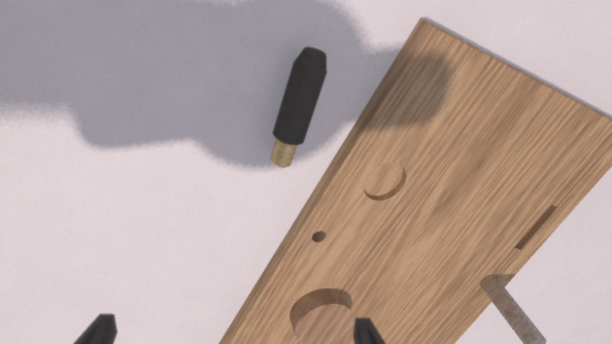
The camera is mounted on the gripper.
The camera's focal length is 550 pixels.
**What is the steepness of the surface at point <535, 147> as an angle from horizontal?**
about 0°

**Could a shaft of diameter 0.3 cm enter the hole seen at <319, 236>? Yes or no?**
yes

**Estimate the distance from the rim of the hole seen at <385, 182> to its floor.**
about 0.4 cm

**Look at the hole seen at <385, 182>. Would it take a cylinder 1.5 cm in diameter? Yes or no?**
yes

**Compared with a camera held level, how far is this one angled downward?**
about 51°

